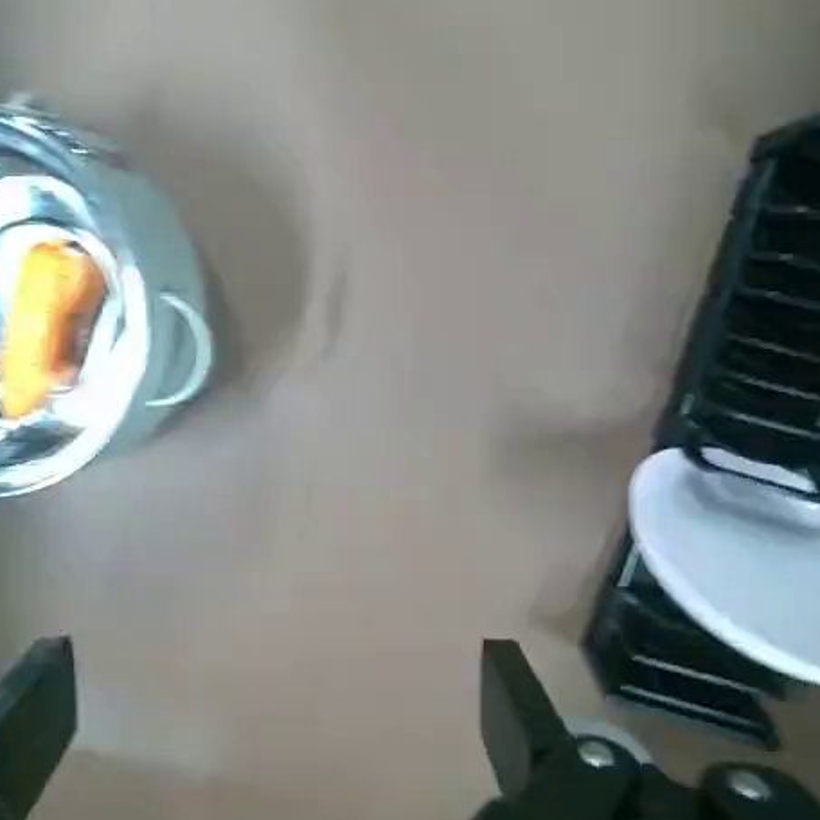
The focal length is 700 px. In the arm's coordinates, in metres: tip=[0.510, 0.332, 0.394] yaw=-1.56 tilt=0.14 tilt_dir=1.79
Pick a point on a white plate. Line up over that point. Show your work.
White plate: at (788, 578)
Where the gripper would land: (380, 399)
Offset right in the picture ≈ 0.264 m
Offset up in the picture ≈ -0.101 m
Picture right, in the arm's axes = (cos(yaw), sin(yaw)) = (cos(-1.56), sin(-1.56)) = (0.011, -1.000)
Picture up, in the arm's axes = (-sin(yaw), cos(yaw)) = (1.000, 0.011)
Move = offset right × picture right + offset up × picture up = 0.264 × (0.011, -1.000) + (-0.101) × (1.000, 0.011) = (-0.098, -0.265) m
New position = tip + move = (0.510, 0.332) + (-0.098, -0.265) = (0.412, 0.067) m
Length of the move = √((-0.098)² + (-0.265)²) = 0.283 m
Lined up to begin with (within 0.02 m)? 0.283 ≥ 0.02, so no
